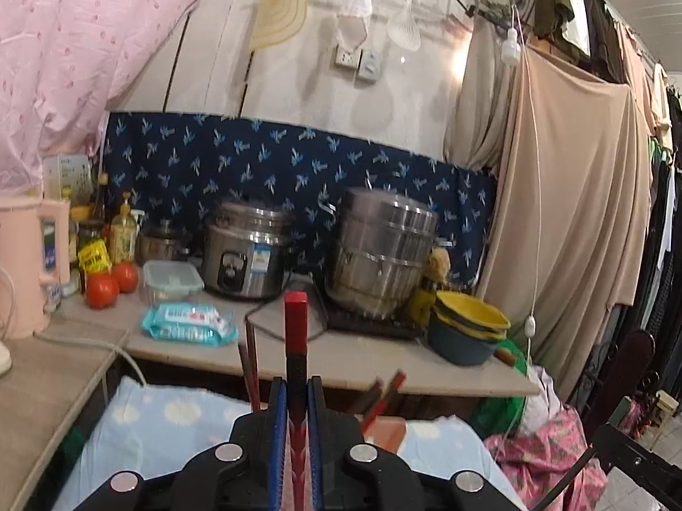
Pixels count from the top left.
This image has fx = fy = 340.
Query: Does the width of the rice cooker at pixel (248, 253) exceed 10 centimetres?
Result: yep
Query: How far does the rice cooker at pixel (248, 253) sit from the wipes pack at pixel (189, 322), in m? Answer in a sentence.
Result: The direct distance between the wipes pack at pixel (189, 322) and the rice cooker at pixel (248, 253) works out to 0.27 metres.
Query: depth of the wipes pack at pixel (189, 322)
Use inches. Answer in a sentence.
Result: Relative to the camera, the wipes pack at pixel (189, 322) sits at a depth of 27 inches.
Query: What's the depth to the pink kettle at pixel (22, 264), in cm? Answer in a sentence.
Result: The pink kettle at pixel (22, 264) sits 45 centimetres from the camera.
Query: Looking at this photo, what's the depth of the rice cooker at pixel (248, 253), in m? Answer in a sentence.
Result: Along the camera's viewing axis, the rice cooker at pixel (248, 253) is 0.87 metres out.
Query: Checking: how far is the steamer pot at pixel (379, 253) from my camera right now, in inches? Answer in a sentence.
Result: The camera sees the steamer pot at pixel (379, 253) at a depth of 32 inches.
